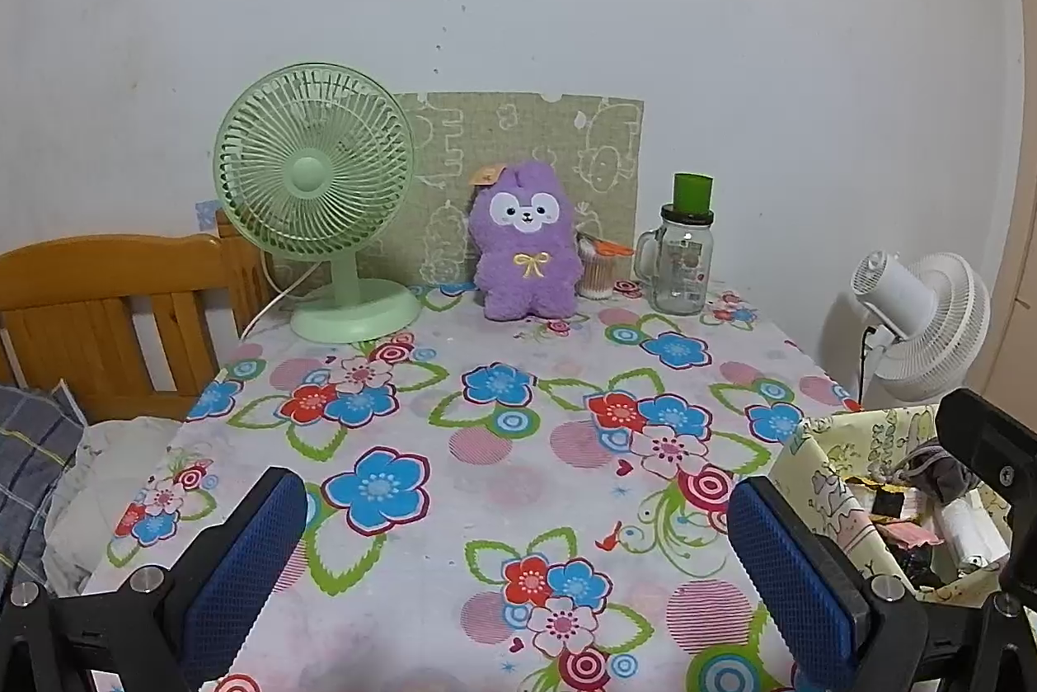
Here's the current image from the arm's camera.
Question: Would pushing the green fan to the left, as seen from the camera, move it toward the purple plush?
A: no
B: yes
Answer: A

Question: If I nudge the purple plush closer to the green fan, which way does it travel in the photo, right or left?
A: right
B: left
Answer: B

